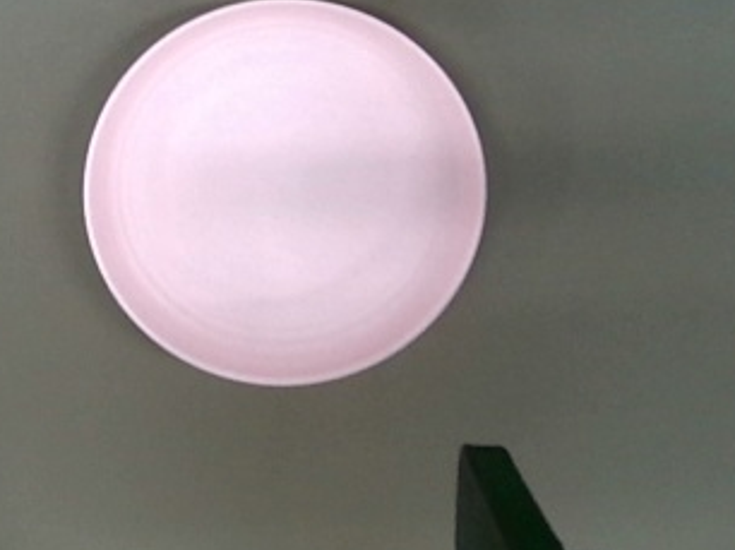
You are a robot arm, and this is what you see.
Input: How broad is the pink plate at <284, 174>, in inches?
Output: About 7.8 in across.
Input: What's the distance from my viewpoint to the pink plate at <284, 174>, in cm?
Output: Looks like 48.4 cm.
